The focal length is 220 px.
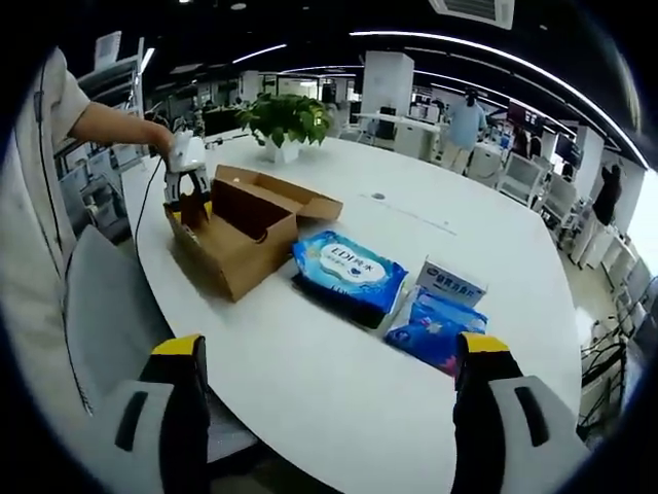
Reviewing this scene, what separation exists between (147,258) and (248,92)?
22.424 ft

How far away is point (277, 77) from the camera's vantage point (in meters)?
5.040

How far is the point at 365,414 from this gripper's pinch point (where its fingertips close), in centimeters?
16.5

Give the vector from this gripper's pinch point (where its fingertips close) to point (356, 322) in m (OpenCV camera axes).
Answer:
(0.026, 0.060, 0.171)

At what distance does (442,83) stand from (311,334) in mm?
7069

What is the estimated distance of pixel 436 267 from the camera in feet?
1.015

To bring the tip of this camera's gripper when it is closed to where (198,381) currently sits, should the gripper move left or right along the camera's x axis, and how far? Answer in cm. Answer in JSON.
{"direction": "left", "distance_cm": 6.6}

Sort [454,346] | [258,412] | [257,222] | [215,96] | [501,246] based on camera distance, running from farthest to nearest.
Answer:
[215,96] → [501,246] → [257,222] → [454,346] → [258,412]

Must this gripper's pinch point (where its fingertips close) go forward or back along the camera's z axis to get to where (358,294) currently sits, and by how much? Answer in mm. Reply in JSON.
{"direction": "forward", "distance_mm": 157}

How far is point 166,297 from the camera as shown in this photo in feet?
0.975

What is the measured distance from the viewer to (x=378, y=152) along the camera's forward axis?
40.19 inches

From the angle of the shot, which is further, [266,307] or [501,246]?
[501,246]

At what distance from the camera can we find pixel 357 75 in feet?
15.537

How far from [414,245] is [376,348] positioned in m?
0.257

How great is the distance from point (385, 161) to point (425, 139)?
246.6 cm

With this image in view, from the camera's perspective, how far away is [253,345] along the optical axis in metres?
0.260

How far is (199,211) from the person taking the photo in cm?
46.8

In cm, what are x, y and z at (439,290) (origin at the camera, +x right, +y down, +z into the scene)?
(18.0, 7.9, 32.0)

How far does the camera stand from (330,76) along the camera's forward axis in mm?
5018

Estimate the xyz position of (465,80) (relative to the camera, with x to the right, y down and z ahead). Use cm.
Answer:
(372.3, -447.8, 381.3)

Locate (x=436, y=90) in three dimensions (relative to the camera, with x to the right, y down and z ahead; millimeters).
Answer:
(3112, -4486, 4609)

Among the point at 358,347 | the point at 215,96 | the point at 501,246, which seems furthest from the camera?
the point at 215,96

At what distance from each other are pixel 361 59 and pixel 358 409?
257.90 inches

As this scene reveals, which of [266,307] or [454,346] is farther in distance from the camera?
[266,307]

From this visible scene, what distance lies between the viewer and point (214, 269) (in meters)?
0.292

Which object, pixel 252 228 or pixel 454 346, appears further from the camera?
pixel 252 228

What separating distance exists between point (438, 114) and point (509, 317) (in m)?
5.504
